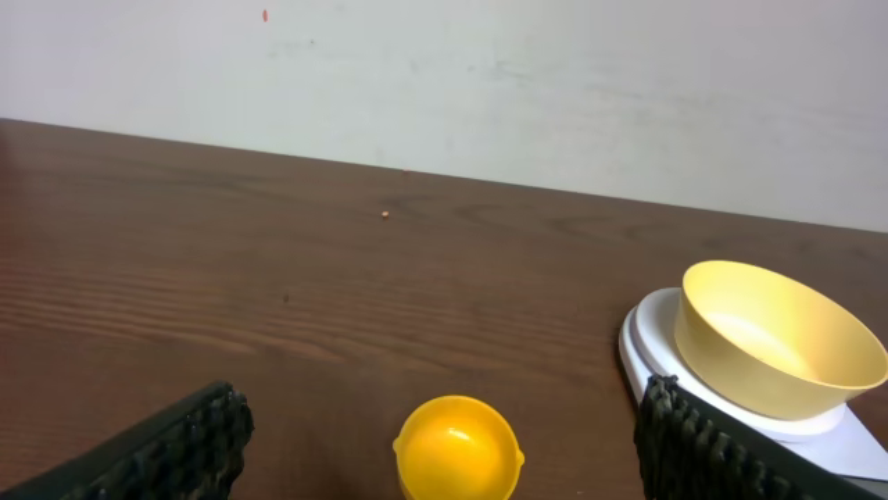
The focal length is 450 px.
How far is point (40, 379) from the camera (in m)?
0.270
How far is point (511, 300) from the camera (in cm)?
40.1
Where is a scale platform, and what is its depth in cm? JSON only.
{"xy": [827, 438], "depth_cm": 28.5}
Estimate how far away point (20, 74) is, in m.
0.544
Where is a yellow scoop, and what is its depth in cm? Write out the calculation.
Pixel: (461, 457)
Edges: (394, 447), (518, 447)
Apparent size = 518 - 394 = 124 px
True size: about 6.6 cm
Distance from the camera = focal length * true size / apparent size = 450 * 6.6 / 124 = 24.0 cm
